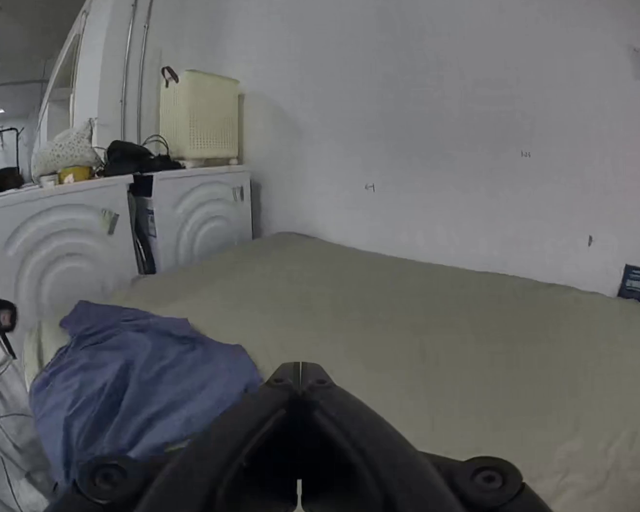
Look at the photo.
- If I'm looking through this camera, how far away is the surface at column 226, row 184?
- The camera is 46.7 inches from the surface at column 226, row 184.
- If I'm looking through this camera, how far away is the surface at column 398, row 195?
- The camera is 43.4 inches from the surface at column 398, row 195.
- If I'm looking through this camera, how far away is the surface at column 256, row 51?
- The camera is 48.7 inches from the surface at column 256, row 51.
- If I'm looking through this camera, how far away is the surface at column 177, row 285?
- The camera is 28.9 inches from the surface at column 177, row 285.
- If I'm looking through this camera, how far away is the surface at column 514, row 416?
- The camera is 12.3 inches from the surface at column 514, row 416.
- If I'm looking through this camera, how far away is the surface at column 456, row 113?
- The camera is 35.1 inches from the surface at column 456, row 113.
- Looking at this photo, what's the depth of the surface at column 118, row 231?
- 30.1 inches, roughly.
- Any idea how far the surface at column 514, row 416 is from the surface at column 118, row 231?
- approx 44.6 inches
